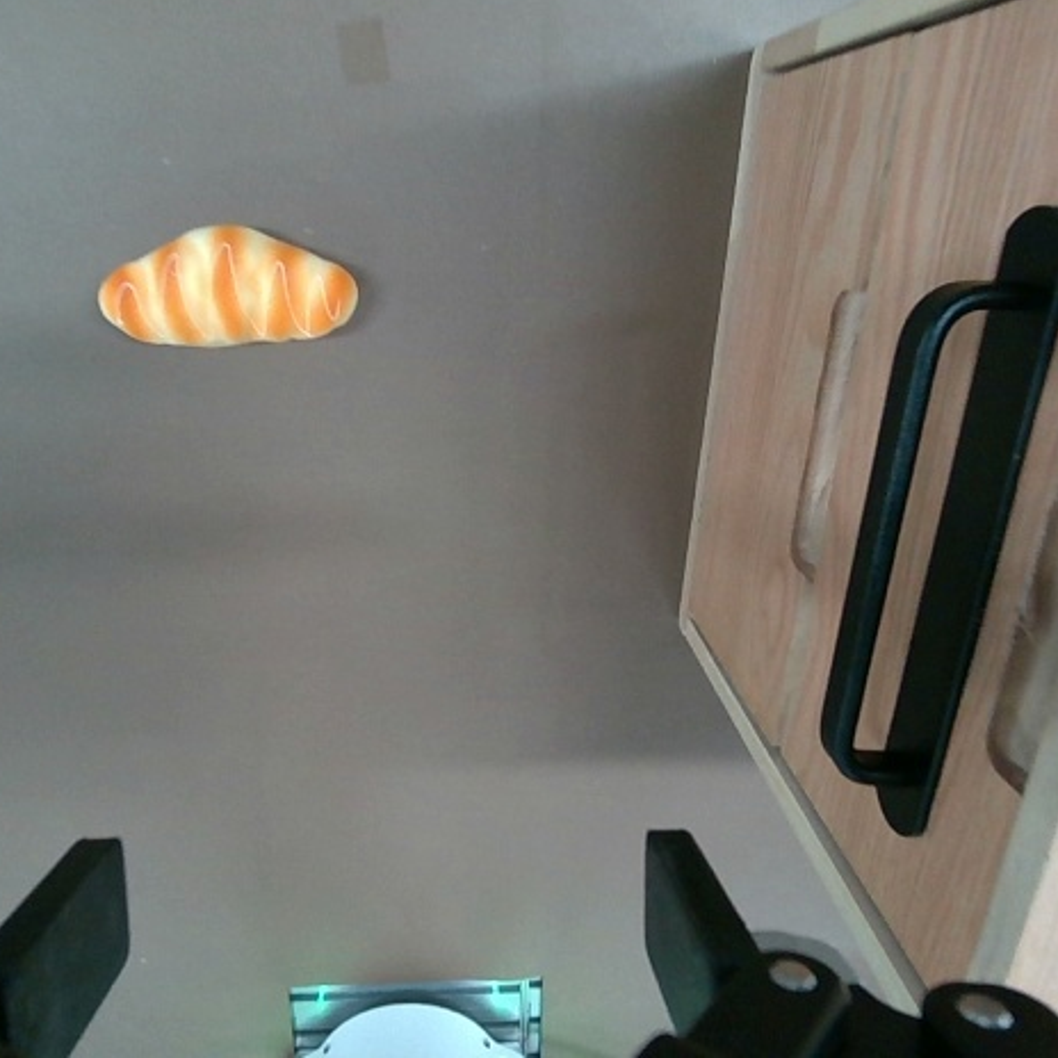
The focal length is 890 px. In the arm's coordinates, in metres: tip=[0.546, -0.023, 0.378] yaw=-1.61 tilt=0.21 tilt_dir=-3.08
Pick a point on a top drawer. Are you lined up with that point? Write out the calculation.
Top drawer: at (897, 420)
Spot straight below the gripper: (406, 378)
Error right in the picture ≈ 0.149 m
Error up in the picture ≈ 0.041 m, ignoring height (the point only appears below the landing spot because of the viewpoint)
Picture right, in the arm's axes = (cos(yaw), sin(yaw)) = (cos(-1.61), sin(-1.61)) = (-0.039, -0.999)
Picture up, in the arm's axes = (-sin(yaw), cos(yaw)) = (0.999, -0.039)
Move = error right × picture right + error up × picture up = 0.149 × (-0.039, -0.999) + 0.041 × (0.999, -0.039) = (0.035, -0.150) m
Goal = tip + move = (0.546, -0.023) + (0.035, -0.150) = (0.581, -0.173) m
Distance to move = √(0.035² + (-0.150)²) = 0.154 m
Lined up (within 0.02 m)? 0.154 ≥ 0.02, so no
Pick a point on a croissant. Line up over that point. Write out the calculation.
Croissant: at (229, 288)
Spot straight below the gripper: (406, 378)
Error right in the picture ≈ -0.091 m
Error up in the picture ≈ 0.056 m
Picture right, in the arm's axes = (cos(yaw), sin(yaw)) = (cos(-1.61), sin(-1.61)) = (-0.039, -0.999)
Picture up, in the arm's axes = (-sin(yaw), cos(yaw)) = (0.999, -0.039)
Move = error right × picture right + error up × picture up = -0.091 × (-0.039, -0.999) + 0.056 × (0.999, -0.039) = (0.059, 0.089) m
Goal = tip + move = (0.546, -0.023) + (0.059, 0.089) = (0.605, 0.066) m
Distance to move = √(0.059² + 0.089²) = 0.107 m
Lined up before the move (within 0.02 m)? 0.107 ≥ 0.02, so no
